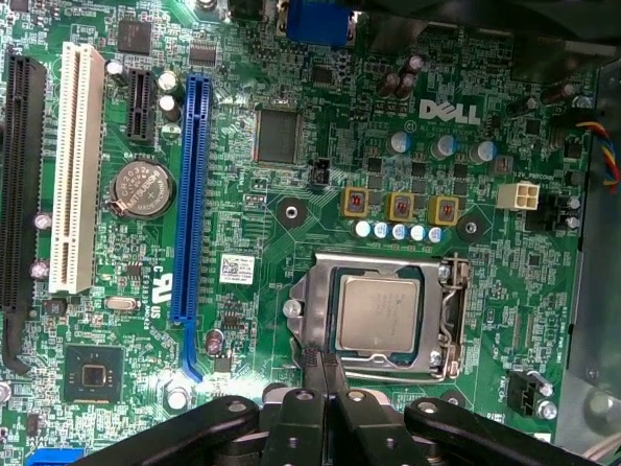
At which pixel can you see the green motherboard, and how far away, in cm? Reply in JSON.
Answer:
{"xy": [252, 203], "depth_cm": 16.3}

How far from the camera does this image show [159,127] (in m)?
0.157

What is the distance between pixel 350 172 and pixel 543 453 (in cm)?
11.3

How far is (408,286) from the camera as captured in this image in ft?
0.545

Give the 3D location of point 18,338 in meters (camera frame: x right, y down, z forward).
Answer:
(-0.104, 0.037, 0.143)

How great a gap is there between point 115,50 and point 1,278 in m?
0.093

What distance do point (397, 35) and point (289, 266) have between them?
9.5 cm

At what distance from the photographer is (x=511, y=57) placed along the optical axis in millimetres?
173

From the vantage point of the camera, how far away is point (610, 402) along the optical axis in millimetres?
197

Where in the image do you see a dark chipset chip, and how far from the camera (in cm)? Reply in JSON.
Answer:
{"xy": [95, 375], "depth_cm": 15.7}

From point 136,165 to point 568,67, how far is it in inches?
6.74

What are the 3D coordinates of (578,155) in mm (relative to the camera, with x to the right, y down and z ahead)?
(114, -33, 177)

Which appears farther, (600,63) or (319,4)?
(600,63)

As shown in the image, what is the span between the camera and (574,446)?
19.3 centimetres

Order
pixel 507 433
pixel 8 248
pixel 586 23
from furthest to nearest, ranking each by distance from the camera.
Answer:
pixel 8 248 → pixel 586 23 → pixel 507 433

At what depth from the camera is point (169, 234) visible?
160 mm

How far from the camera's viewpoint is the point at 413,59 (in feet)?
0.512

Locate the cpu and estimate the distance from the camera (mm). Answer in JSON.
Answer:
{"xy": [379, 315], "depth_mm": 165}

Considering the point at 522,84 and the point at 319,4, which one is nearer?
the point at 319,4

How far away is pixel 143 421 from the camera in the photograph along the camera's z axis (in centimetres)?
16.1

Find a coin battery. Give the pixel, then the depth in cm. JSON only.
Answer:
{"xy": [140, 184], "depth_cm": 15.2}
